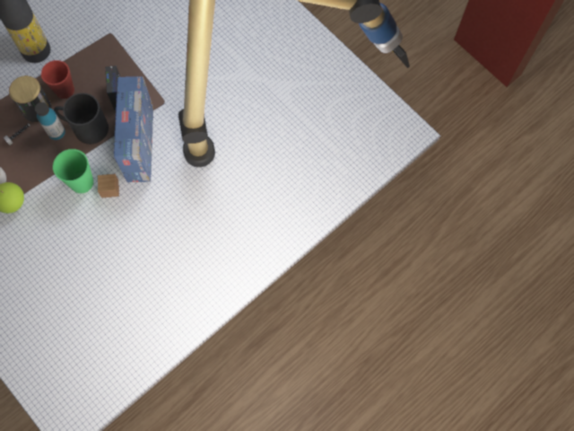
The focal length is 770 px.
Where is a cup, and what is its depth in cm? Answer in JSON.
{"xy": [73, 170], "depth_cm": 186.1}
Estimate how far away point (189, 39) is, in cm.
141.8
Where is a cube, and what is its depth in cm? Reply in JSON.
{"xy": [108, 186], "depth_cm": 182.8}
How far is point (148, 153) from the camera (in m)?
1.845
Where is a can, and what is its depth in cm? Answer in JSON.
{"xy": [28, 96], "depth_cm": 182.9}
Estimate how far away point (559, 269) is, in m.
2.681
